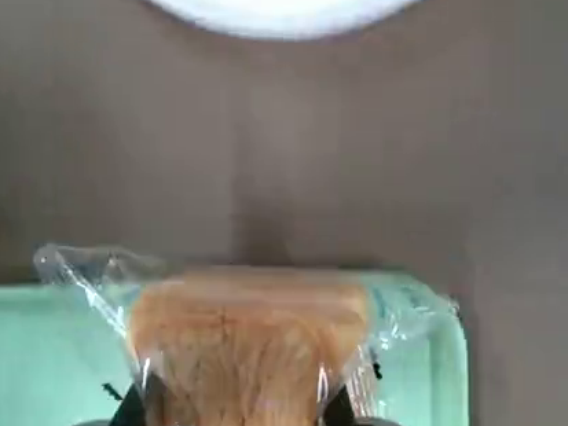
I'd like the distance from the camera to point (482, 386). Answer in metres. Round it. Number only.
0.24

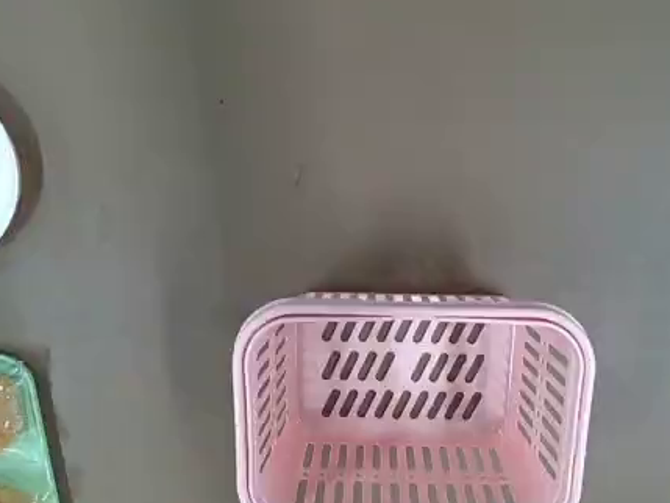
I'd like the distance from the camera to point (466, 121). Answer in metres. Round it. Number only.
0.57

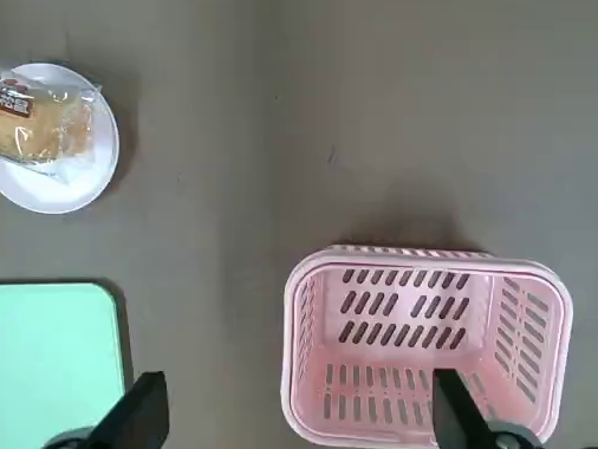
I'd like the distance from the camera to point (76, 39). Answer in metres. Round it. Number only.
0.58

